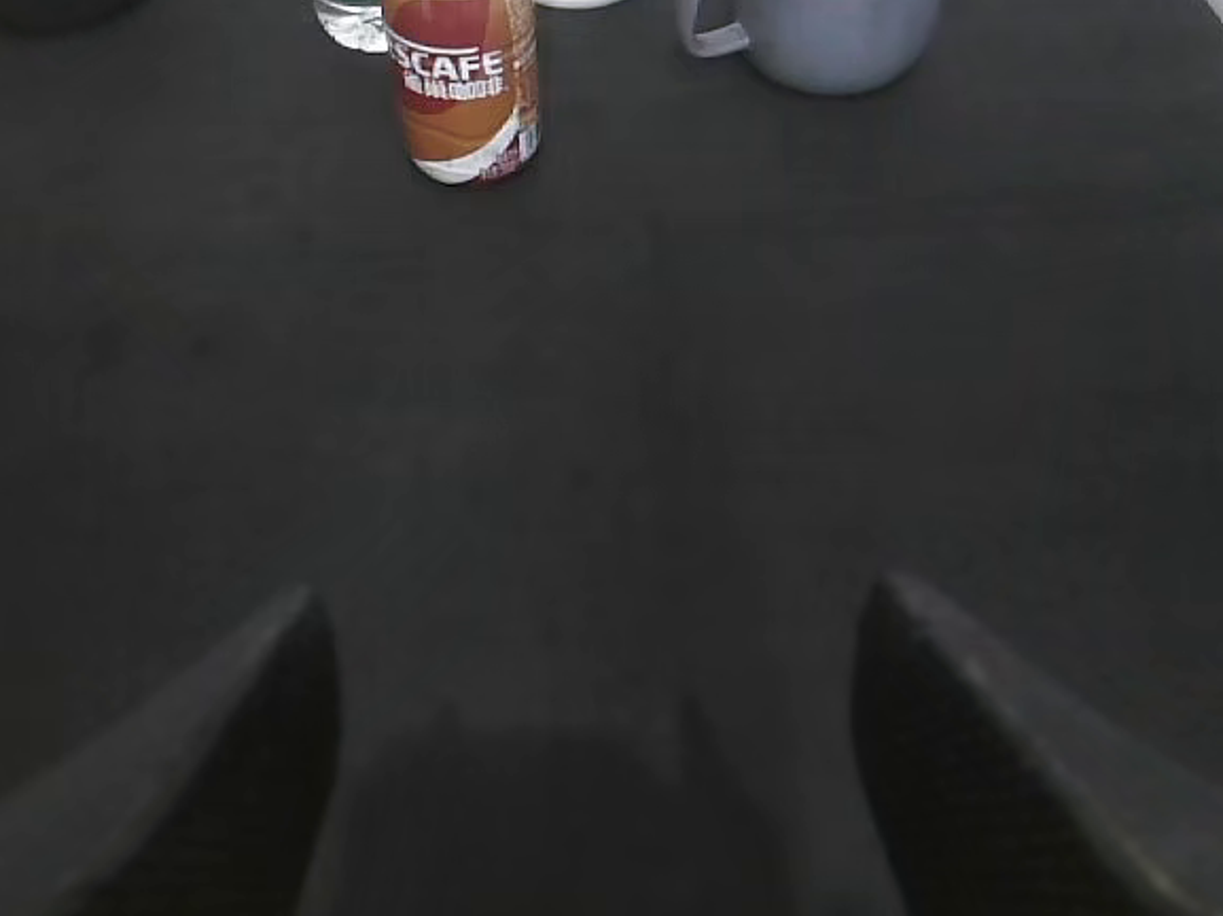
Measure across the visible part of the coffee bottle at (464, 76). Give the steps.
True size ~ 4.4 cm
Edge pixels: (401, 80), (537, 73)
Apparent size = sqrt((537 - 401)**2 + (80 - 73)**2) = 136 px
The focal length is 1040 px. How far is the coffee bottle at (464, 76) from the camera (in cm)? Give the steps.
Depth = focal length * true size / apparent size = 1040 * 4.4 / 136 = 33.6 cm
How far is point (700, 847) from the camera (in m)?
0.225
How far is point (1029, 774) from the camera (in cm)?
7.8
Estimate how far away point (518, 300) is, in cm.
32.9
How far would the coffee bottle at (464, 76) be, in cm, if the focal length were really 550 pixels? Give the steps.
Depth = focal length * true size / apparent size = 550 * 4.4 / 136 = 17.8 cm
